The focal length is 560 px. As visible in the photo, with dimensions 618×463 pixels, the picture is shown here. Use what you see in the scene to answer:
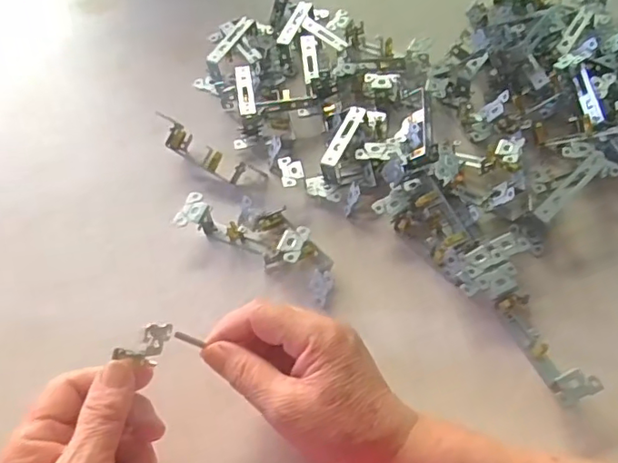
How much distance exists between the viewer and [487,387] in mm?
386

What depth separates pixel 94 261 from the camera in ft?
1.548

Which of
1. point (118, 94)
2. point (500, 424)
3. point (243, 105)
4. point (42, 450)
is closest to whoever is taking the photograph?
point (42, 450)

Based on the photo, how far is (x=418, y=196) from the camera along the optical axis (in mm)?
456

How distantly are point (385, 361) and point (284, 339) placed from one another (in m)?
0.103

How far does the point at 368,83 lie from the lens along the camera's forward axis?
53.2cm

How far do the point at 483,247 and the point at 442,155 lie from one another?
79mm

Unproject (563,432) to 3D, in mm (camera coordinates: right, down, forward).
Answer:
(172, 136, 372)

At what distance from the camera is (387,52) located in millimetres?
572

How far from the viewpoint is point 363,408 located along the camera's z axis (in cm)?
31.7

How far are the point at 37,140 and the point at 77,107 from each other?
5.0cm

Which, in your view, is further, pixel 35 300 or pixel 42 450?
pixel 35 300

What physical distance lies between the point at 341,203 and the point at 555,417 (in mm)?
230

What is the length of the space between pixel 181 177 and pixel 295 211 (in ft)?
0.350

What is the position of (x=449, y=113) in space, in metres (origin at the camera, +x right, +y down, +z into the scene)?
(0.133, -0.111, 0.525)

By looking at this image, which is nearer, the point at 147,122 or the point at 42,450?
the point at 42,450

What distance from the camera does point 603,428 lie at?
0.381 metres

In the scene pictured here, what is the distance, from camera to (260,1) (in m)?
0.643

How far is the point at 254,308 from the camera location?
347 millimetres

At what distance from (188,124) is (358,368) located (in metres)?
0.307

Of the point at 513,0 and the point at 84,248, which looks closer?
the point at 84,248

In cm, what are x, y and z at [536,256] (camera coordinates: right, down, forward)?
(18.2, 2.0, 44.2)

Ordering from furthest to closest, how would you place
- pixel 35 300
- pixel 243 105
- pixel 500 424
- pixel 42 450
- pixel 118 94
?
1. pixel 118 94
2. pixel 243 105
3. pixel 35 300
4. pixel 500 424
5. pixel 42 450
